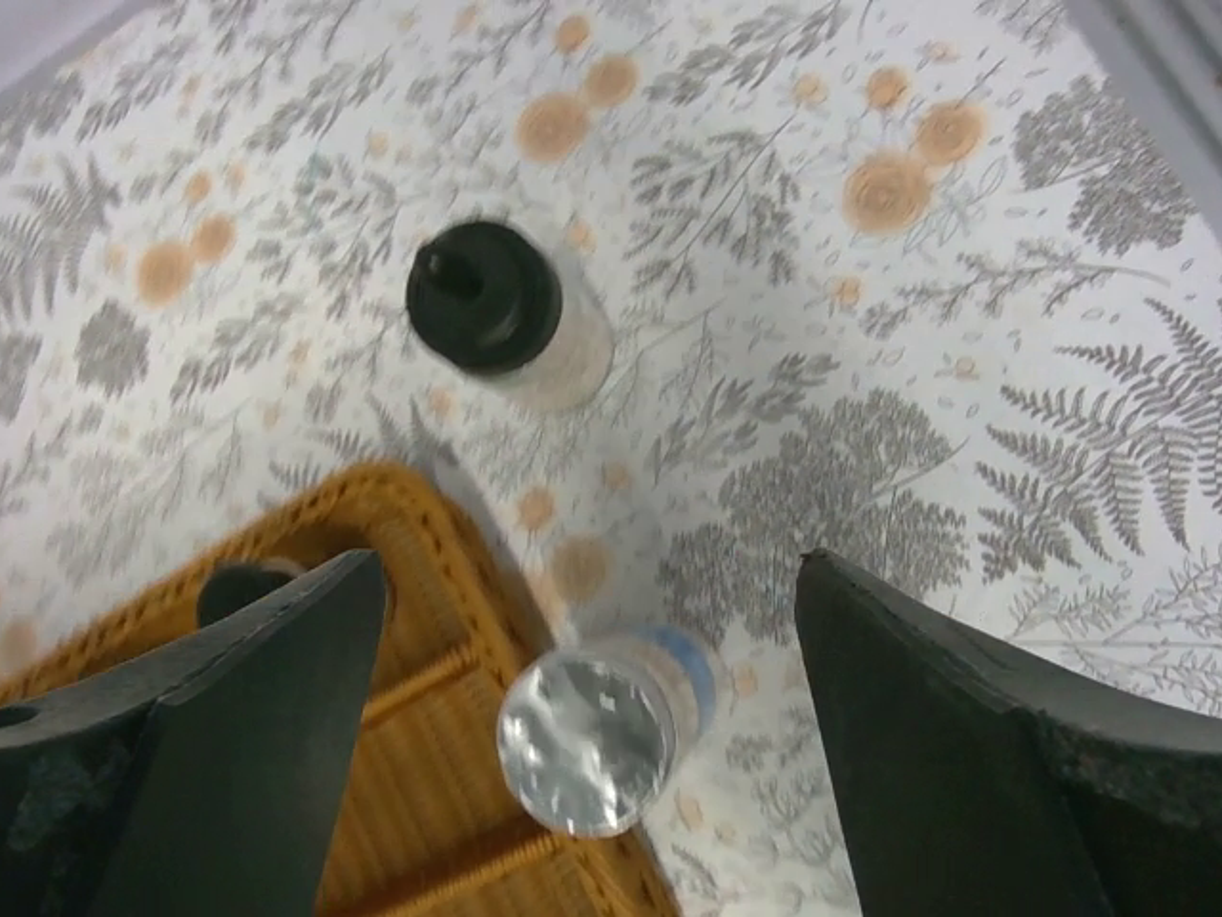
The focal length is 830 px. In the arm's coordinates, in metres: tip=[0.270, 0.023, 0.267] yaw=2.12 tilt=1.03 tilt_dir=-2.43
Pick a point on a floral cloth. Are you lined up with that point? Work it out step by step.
Floral cloth: at (955, 373)
Spot straight below the gripper: (740, 575)
Offset right in the image: about 0.103 m
Offset up in the image: about 0.093 m
Image right, in the arm's axes = (cos(yaw), sin(yaw)) = (cos(2.12), sin(2.12)) = (-0.522, 0.853)
Image up, in the arm's axes = (-sin(yaw), cos(yaw)) = (-0.853, -0.522)
Move = offset right * image right + offset up * image up = 0.103 * (-0.522, 0.853) + 0.093 * (-0.853, -0.522) = (-0.133, 0.039) m
Target = tip + move = (0.270, 0.023) + (-0.133, 0.039) = (0.137, 0.062) m
Distance to move = sqrt((-0.133)^2 + 0.039^2) = 0.139 m
Lined up (within 0.02 m)? 0.139 >= 0.02, so no
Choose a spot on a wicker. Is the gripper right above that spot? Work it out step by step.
Wicker: at (438, 851)
Spot straight below the gripper: (740, 575)
Offset right in the image: about -0.156 m
Offset up in the image: about -0.139 m
Image right, in the arm's axes = (cos(yaw), sin(yaw)) = (cos(2.12), sin(2.12)) = (-0.522, 0.853)
Image up, in the arm's axes = (-sin(yaw), cos(yaw)) = (-0.853, -0.522)
Move = offset right * image right + offset up * image up = -0.156 * (-0.522, 0.853) + (-0.139) * (-0.853, -0.522) = (0.200, -0.061) m
Target = tip + move = (0.270, 0.023) + (0.200, -0.061) = (0.470, -0.038) m
Distance to move = sqrt(0.200^2 + (-0.061)^2) = 0.209 m
Lined up (within 0.02 m)? 0.209 >= 0.02, so no
